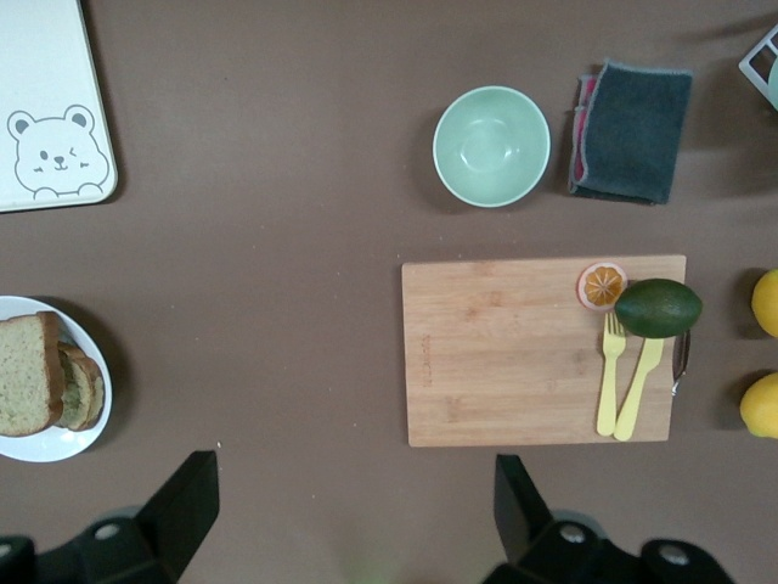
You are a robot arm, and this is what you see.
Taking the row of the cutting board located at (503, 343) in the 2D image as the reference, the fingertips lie below it.
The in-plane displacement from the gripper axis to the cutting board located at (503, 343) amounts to 6 inches right and 2 inches down.
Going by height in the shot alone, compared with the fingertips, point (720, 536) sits lower.
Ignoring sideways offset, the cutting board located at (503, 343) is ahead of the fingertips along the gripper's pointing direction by 16 inches.
